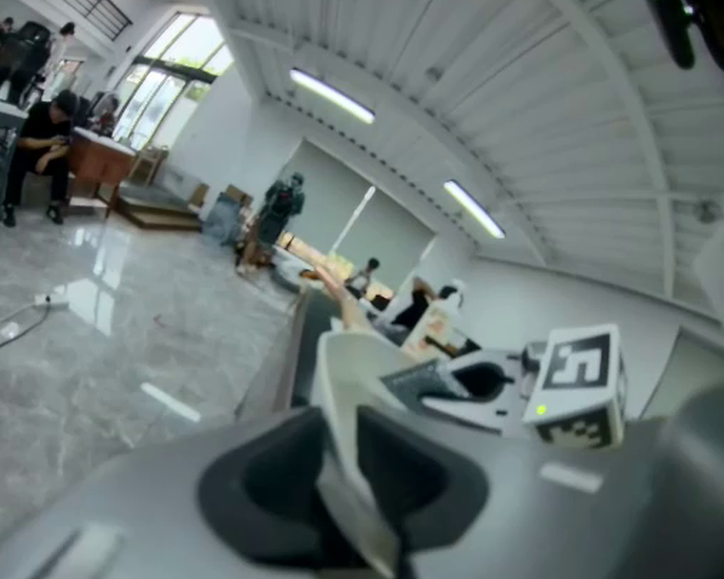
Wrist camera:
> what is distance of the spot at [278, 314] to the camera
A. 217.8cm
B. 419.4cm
A.
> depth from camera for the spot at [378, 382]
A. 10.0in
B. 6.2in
A.
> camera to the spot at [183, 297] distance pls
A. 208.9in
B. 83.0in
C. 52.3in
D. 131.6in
C.
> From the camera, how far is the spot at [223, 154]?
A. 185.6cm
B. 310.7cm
B.
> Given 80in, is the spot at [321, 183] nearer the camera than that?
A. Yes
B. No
B.
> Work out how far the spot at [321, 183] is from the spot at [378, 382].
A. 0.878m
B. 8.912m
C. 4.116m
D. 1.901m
C.
